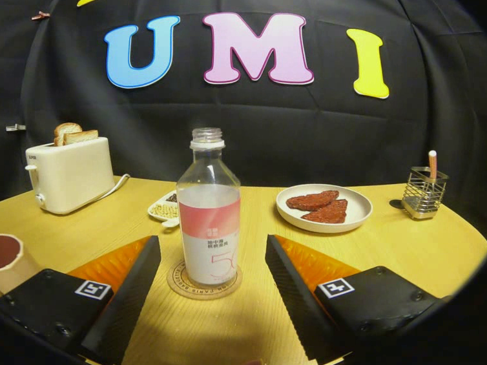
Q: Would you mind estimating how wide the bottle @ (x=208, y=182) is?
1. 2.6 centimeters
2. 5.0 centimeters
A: 2
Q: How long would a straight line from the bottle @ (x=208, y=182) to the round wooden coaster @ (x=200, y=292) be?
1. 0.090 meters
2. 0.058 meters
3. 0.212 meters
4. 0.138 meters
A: 4
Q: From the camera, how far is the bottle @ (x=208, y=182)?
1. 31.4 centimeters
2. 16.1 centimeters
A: 2
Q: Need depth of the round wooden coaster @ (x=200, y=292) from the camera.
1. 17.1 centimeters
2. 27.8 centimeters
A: 1
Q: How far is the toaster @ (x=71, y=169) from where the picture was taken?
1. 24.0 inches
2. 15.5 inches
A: 2
